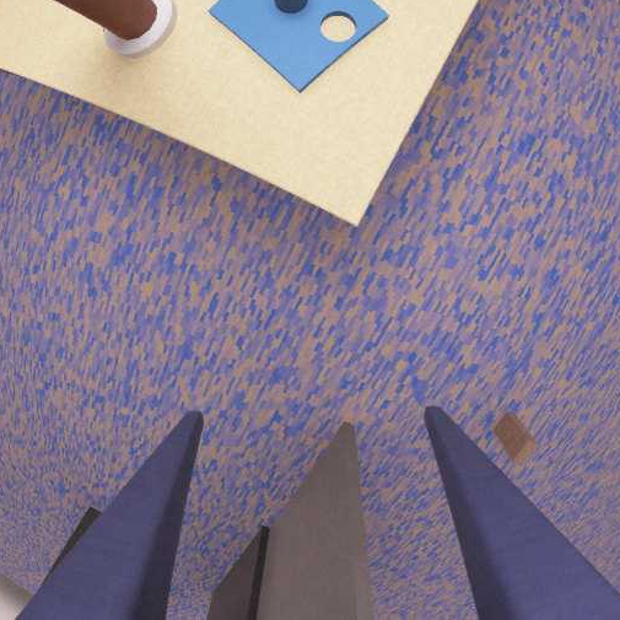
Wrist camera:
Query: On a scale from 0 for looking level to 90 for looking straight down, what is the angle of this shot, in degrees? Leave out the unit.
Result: 72
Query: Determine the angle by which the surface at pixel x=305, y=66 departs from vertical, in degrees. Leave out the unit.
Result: 90
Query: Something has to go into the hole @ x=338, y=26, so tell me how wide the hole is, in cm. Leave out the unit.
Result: 3.8
